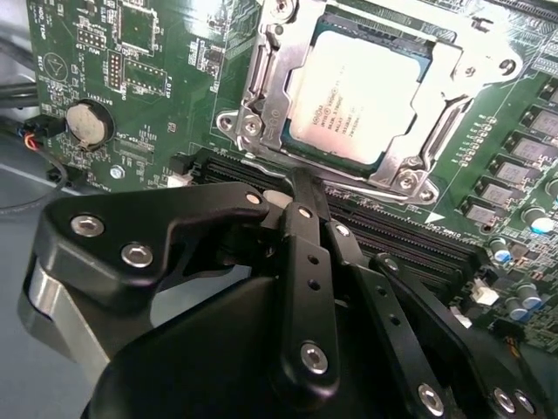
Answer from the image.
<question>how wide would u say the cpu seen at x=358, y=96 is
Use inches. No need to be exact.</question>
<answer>Approx. 2 in.</answer>
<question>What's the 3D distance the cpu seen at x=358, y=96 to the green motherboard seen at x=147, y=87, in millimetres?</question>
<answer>Approx. 94 mm.</answer>
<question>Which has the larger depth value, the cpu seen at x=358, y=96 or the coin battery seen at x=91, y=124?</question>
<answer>The coin battery.</answer>
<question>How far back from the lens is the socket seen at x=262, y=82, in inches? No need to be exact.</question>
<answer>Approx. 5 in.</answer>
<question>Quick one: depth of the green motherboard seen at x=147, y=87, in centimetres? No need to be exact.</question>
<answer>Approx. 16 cm.</answer>
